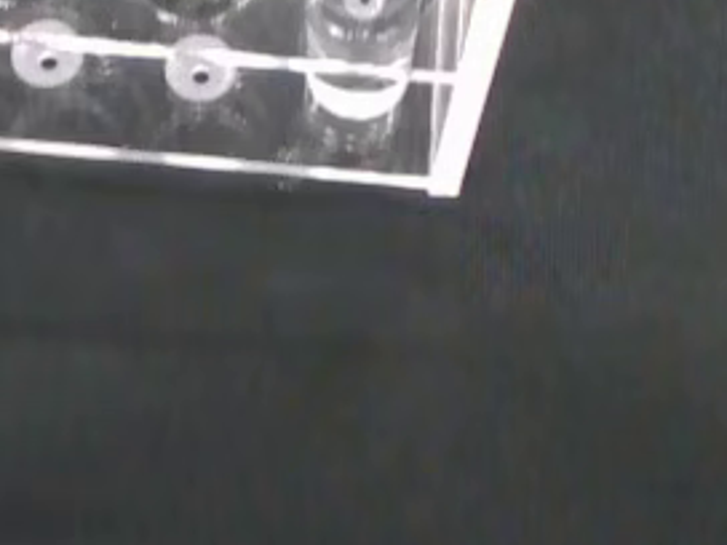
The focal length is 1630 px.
Q: What's the range from the camera to the spot at pixel (17, 257), in inches?
A: roughly 9.6 inches
Q: Tell me the distance from the viewpoint to the spot at pixel (557, 220). (in inches)
A: roughly 9.9 inches
Q: If I'm looking through this camera, how far away is the spot at pixel (559, 36), in inches?
A: roughly 10.4 inches
